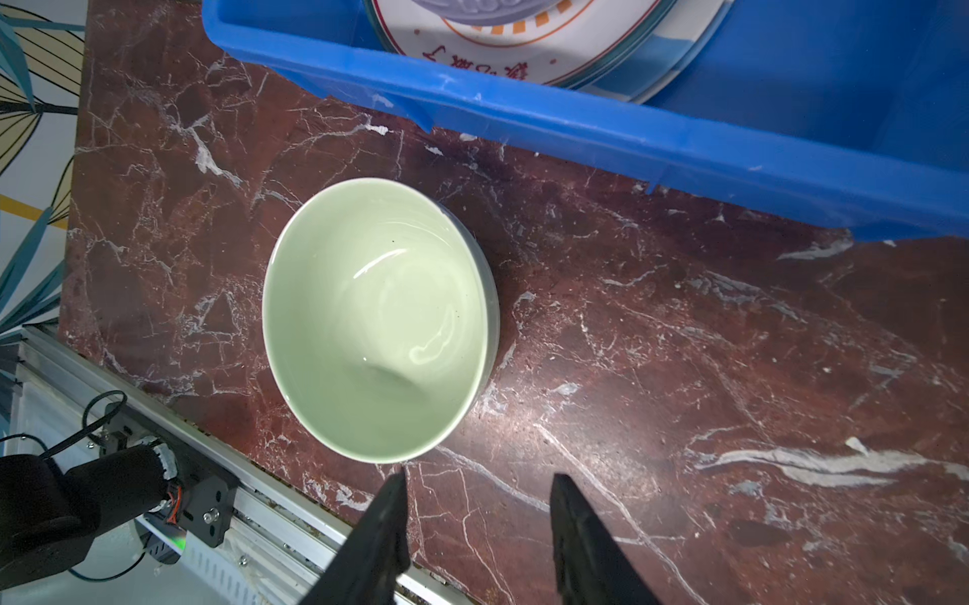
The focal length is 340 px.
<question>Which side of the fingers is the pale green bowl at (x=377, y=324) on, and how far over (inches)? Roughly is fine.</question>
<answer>About 3in left.</answer>
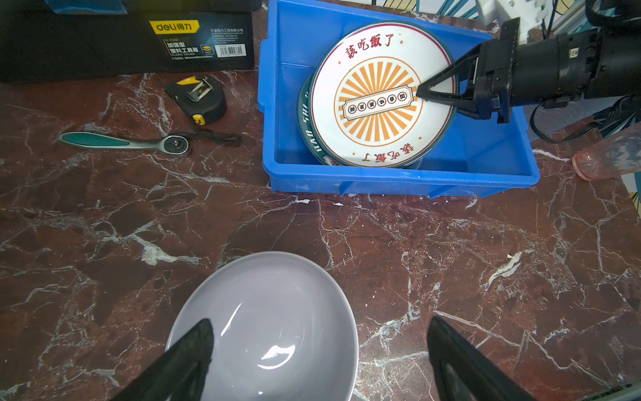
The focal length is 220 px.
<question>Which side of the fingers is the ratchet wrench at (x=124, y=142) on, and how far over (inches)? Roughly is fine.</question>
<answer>About 10in left.</answer>
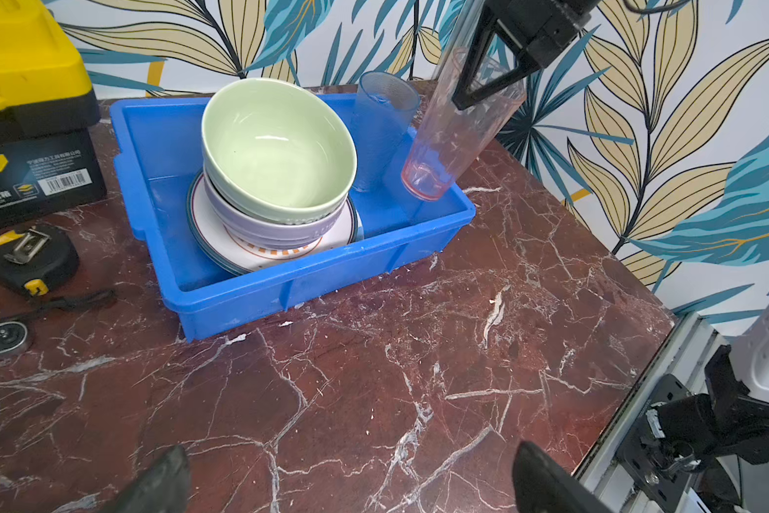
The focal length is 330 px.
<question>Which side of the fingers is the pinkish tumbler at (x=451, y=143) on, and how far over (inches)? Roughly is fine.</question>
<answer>About 4in right.</answer>
